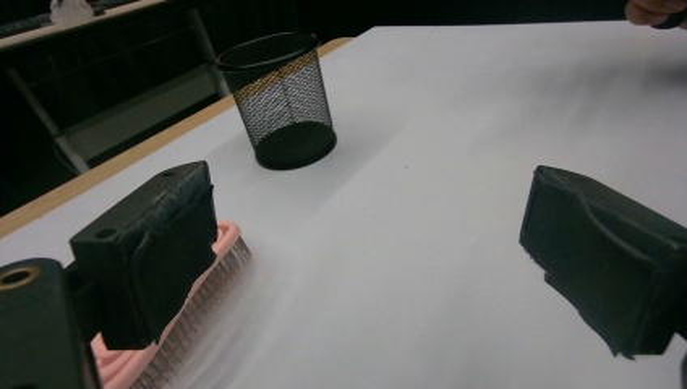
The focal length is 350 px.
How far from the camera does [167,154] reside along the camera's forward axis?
15.66 inches

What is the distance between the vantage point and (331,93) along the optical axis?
0.453 m

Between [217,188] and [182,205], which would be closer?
[182,205]

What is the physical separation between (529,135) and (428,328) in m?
0.208

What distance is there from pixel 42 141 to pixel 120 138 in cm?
28.5

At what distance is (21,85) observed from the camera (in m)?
1.225

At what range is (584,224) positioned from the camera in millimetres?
74

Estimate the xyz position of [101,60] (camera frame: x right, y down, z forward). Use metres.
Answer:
(-1.054, -0.583, 1.517)

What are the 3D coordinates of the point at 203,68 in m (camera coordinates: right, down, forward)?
(-0.727, -0.652, 1.815)

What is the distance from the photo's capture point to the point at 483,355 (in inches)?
6.54

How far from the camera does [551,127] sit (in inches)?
12.16

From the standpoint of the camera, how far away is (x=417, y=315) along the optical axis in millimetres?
189

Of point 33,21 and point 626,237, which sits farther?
point 33,21

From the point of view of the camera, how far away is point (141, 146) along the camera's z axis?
1.557 ft

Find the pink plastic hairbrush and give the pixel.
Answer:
(182,323)

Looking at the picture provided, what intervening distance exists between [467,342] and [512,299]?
1.44 inches

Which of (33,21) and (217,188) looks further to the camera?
(33,21)

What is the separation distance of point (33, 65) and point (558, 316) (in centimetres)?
177.4
